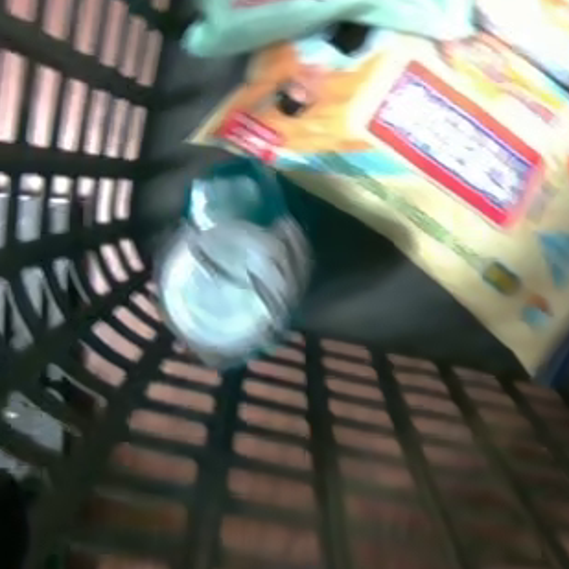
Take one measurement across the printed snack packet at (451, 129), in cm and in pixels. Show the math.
Actual size: about 10.7 cm
Opposite edges: (382, 232), (507, 48)
Apparent size = sqrt((507 - 382)^2 + (232 - 48)^2) = 222 px
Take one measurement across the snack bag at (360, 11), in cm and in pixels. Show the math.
Actual size: about 11.8 cm
Opposite edges: (201, 11), (472, 11)
Apparent size = 472 - 201 = 271 px
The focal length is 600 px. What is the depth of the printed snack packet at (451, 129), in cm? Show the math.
Depth = focal length * actual size / apparent size = 600 * 10.7 / 222 = 28.9 cm
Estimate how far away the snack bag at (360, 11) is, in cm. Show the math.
Depth = focal length * actual size / apparent size = 600 * 11.8 / 271 = 26.1 cm
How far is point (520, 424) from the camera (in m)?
0.28
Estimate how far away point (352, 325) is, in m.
0.33
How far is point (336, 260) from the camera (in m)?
0.32
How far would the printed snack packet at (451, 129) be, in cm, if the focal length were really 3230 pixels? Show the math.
Depth = focal length * actual size / apparent size = 3230 * 10.7 / 222 = 155.7 cm
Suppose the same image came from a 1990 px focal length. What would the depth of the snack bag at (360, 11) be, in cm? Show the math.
Depth = focal length * actual size / apparent size = 1990 * 11.8 / 271 = 86.6 cm
